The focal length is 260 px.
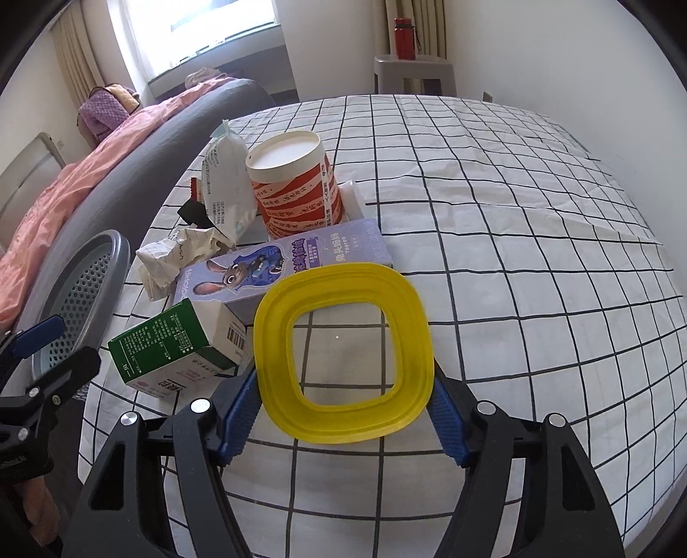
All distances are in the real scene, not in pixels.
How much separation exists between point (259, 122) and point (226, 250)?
1.224 feet

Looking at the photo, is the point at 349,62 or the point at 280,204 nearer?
the point at 280,204

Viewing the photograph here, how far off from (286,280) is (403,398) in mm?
67

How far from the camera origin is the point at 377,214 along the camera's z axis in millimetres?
217

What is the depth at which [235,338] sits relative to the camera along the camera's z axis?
15.5 centimetres

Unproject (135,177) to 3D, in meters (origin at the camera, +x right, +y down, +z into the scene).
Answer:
(-0.470, -0.250, 0.415)

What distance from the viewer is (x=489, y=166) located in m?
0.244

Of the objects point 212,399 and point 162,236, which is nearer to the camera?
point 212,399

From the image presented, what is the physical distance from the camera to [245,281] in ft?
0.516

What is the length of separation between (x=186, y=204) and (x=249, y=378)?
0.674 feet

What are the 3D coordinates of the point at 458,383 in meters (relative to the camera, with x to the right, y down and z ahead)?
(0.042, 0.035, 0.086)

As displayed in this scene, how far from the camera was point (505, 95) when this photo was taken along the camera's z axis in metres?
0.667

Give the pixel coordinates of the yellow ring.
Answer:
(344, 356)

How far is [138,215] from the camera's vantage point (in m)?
0.427

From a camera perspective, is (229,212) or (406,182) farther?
(406,182)

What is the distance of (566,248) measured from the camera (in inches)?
6.77

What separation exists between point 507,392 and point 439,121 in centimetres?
38.0

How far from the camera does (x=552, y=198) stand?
208 mm
